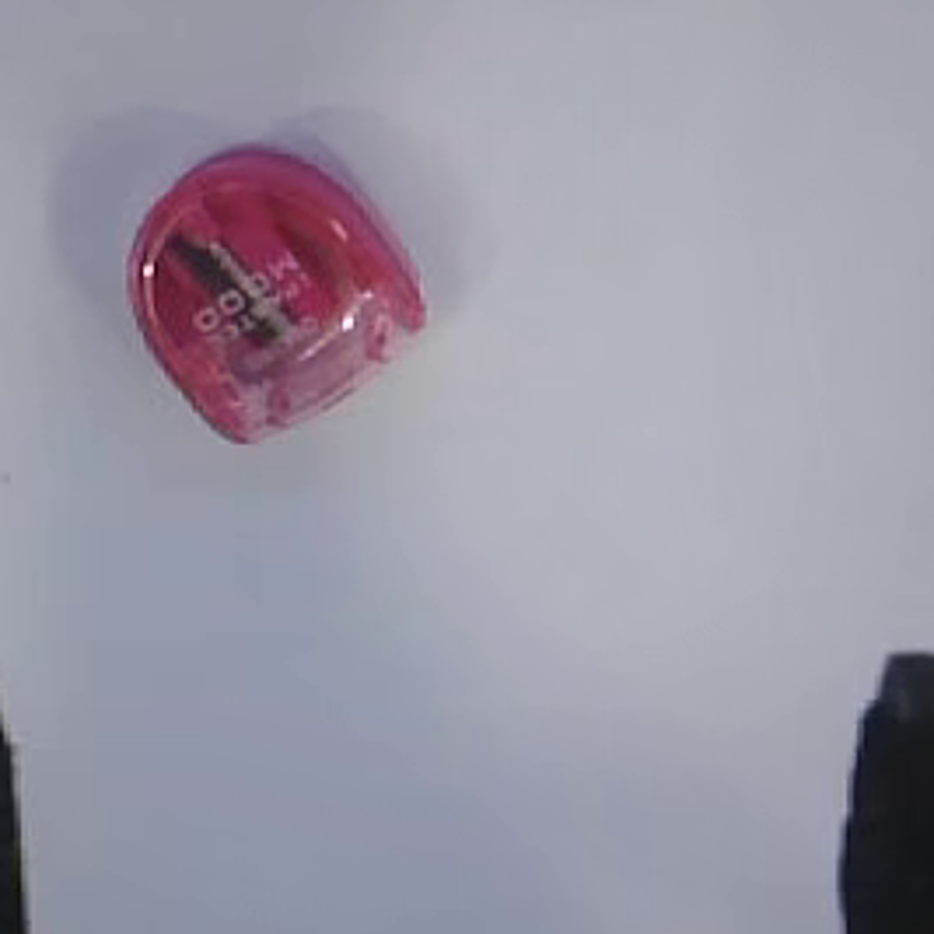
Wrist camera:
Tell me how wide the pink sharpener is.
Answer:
about 1.5 in
